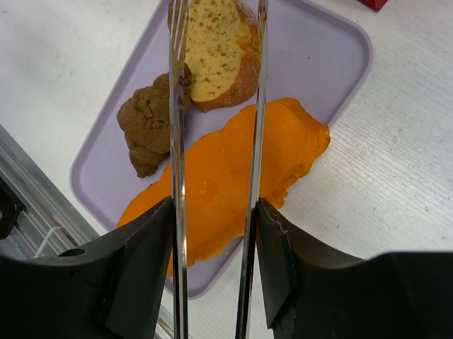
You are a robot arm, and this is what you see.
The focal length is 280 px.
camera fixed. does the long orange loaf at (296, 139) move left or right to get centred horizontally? Left.
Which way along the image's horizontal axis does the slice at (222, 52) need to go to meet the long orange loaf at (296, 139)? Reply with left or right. Right.
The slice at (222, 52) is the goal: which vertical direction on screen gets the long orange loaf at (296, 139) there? Up.
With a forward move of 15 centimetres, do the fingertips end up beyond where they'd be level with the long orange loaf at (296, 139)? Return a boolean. True
